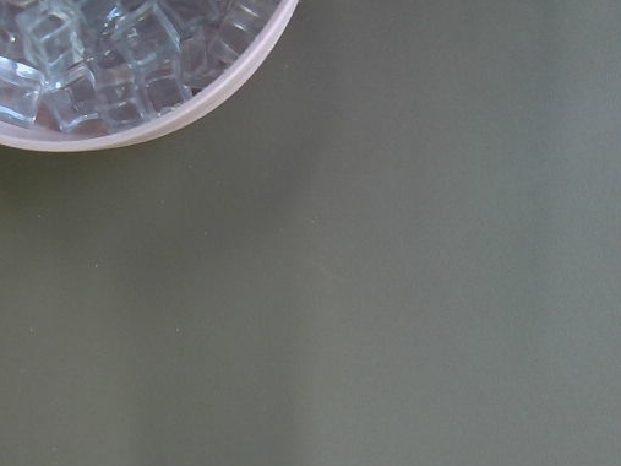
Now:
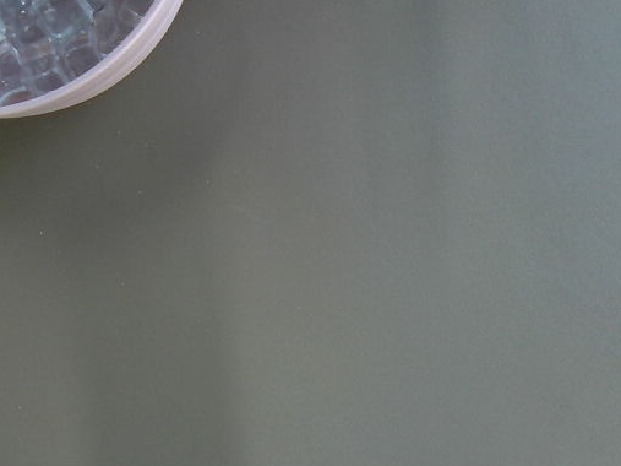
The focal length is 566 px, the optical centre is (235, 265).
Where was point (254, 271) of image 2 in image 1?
[322, 334]
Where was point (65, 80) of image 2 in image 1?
[141, 111]
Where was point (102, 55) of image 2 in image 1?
[184, 89]
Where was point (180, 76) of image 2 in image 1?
[263, 114]
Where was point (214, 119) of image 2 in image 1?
[296, 163]
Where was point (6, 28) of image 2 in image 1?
[85, 50]
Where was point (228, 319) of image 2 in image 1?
[288, 383]
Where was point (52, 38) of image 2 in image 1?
[132, 65]
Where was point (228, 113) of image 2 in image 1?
[312, 158]
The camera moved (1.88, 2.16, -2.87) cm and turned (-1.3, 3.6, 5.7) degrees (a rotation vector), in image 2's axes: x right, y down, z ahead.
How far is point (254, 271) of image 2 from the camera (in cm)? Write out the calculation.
Match in image 1: (322, 334)
Lens distortion: small
Corrected for the turn = (322, 334) rotated by (1.3, -3.6, -5.7) degrees = (291, 313)
Parallax in y = 313 − 271 = 42 px
Pixels from centre = 313 − 265 = 48 px
Depth = (focal length × move down − pixels from centre × move ahead) / parallax = (566 × 2.16 − 48 × (-2.87)) / 42 = (1222.56 − (-137.76)) / 42 = 1360.32 / 42 = 32.4 cm
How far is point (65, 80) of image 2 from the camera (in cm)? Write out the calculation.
Match in image 1: (141, 111)
Lens distortion: small
Corrected for the turn = (141, 111) rotated by (1.3, -3.6, -5.7) degrees = (87, 107)
Parallax in y = 107 − 80 = 27 px
Pixels from centre = 107 − 265 = -158 px
Depth = (focal length × move down − pixels from centre × move ahead) / parallax = (566 × 2.16 − (-158) × (-2.87)) / 27 = (1222.56 − 453.46) / 27 = 769.1 / 27 = 28.5 cm
